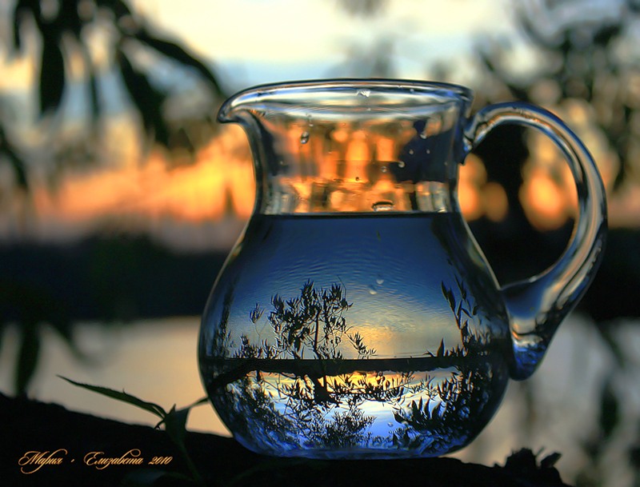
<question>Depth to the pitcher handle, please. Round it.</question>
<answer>About 55 cm.</answer>
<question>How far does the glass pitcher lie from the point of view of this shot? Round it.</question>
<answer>About 49 cm.</answer>
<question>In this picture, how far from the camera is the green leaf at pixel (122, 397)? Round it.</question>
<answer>About 47 cm.</answer>
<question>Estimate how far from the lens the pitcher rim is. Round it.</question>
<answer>About 51 cm.</answer>
